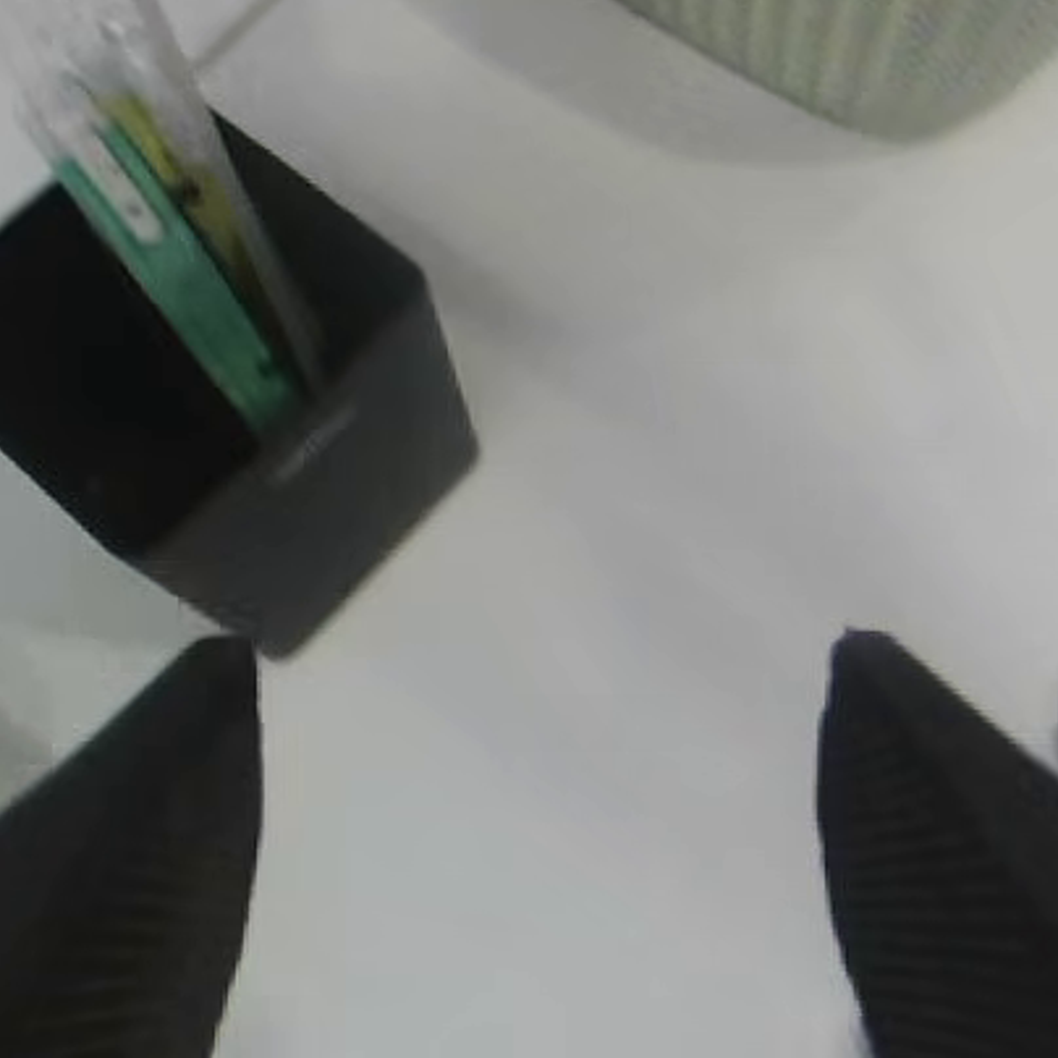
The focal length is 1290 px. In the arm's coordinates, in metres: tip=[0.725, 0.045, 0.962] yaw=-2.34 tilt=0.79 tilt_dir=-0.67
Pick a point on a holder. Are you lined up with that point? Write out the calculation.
Holder: pixel (32, 336)
Where the gripper would land if lowered vertically: (608, 868)
Gap right in the image: about -0.110 m
Gap up in the image: about 0.093 m
Image right, in the arm's axes = (cos(yaw), sin(yaw)) = (cos(-2.34), sin(-2.34)) = (-0.696, -0.718)
Image up, in the arm's axes = (-sin(yaw), cos(yaw)) = (0.718, -0.696)
Move = gap right * image right + gap up * image up = -0.110 * (-0.696, -0.718) + 0.093 * (0.718, -0.696) = (0.143, 0.014) m
Target = tip + move = (0.725, 0.045) + (0.143, 0.014) = (0.868, 0.059) m
Distance to move = sqrt(0.143^2 + 0.014^2) = 0.144 m
Lined up (within 0.02 m)? 0.144 >= 0.02, so no
